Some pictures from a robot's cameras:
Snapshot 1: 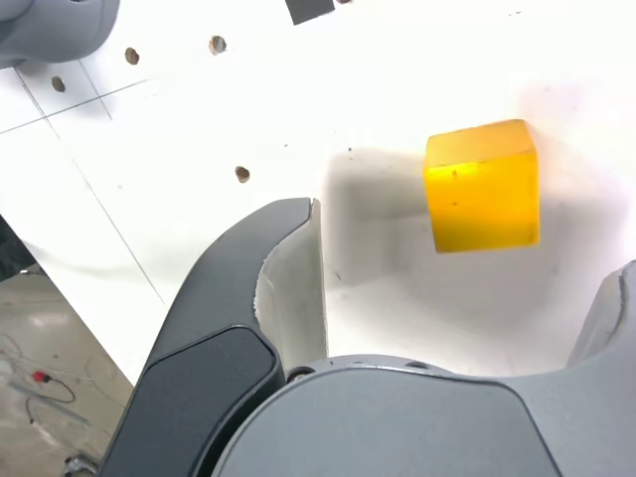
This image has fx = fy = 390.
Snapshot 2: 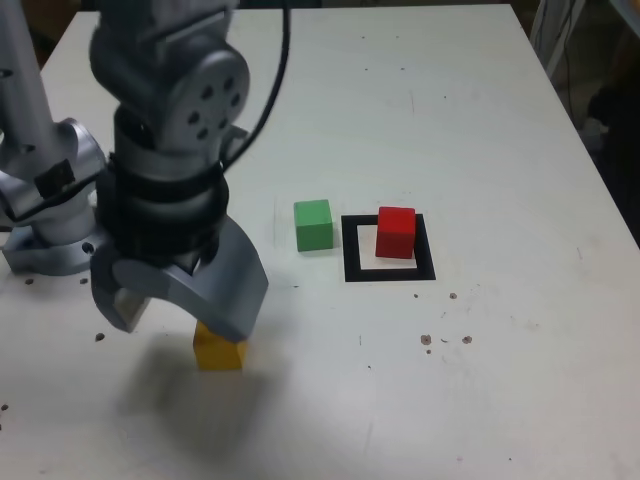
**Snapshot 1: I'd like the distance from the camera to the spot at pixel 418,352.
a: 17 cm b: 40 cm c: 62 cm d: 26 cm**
d

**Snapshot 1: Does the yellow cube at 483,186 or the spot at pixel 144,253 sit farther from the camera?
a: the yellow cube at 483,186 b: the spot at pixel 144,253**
b

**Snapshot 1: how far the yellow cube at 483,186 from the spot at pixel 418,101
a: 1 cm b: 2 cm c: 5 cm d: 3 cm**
c

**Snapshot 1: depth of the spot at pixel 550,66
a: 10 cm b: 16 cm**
b

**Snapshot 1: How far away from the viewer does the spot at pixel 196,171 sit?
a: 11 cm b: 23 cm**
b

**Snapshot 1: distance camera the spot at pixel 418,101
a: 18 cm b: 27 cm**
a

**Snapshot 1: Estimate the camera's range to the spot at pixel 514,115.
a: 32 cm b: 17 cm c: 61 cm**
b

